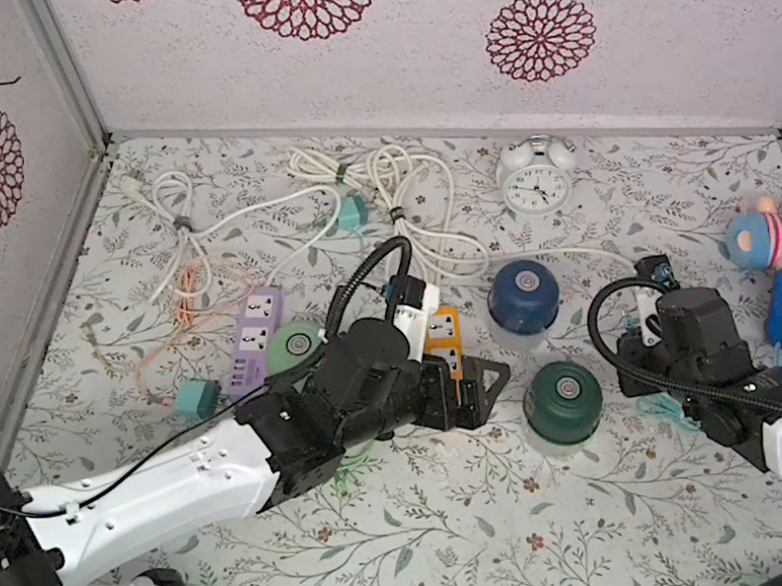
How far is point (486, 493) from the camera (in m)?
0.868
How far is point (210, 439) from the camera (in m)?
0.564
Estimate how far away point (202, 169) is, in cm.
119.2
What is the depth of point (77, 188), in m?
1.237
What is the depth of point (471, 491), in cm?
86.8
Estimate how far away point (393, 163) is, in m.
1.162
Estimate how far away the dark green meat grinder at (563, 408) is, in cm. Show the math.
Actual size: about 8.7 cm
Opposite edges: (524, 408), (602, 408)
Size in pixels = 602 - 524 = 78 px
Focal length: about 740 px
Depth = focal length * actual size / size in pixels = 740 * 8.7 / 78 = 82.5 cm
